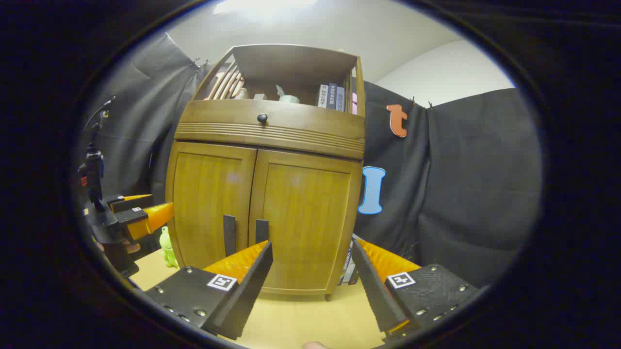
Q: closer to camera: pixel (305, 69) or the wooden shoe cabinet at (264, 194)?
Options: pixel (305, 69) | the wooden shoe cabinet at (264, 194)
A: the wooden shoe cabinet at (264, 194)
Q: closer to camera: pixel (285, 293) or pixel (391, 220)?
Options: pixel (285, 293) | pixel (391, 220)
A: pixel (285, 293)
Q: closer to camera: pixel (305, 166) or pixel (239, 87)?
Options: pixel (239, 87) | pixel (305, 166)
A: pixel (305, 166)
Q: closer to camera: pixel (412, 89) or pixel (287, 89)?
Options: pixel (287, 89) | pixel (412, 89)
A: pixel (287, 89)
Q: Pixel (305, 69) is how far from the wooden shoe cabinet at (264, 194)?
Options: 49.6 centimetres | 188.2 centimetres | 120.6 centimetres | 77.4 centimetres
A: 77.4 centimetres
Q: Give the 3D distance separating pixel (239, 87) and pixel (412, 89).
Options: 94.9 centimetres | 174.9 centimetres
A: 174.9 centimetres
Q: What is the direct line distance between pixel (391, 220) and pixel (287, 89)?
Options: 71.8 centimetres | 44.9 centimetres | 114.9 centimetres
A: 114.9 centimetres
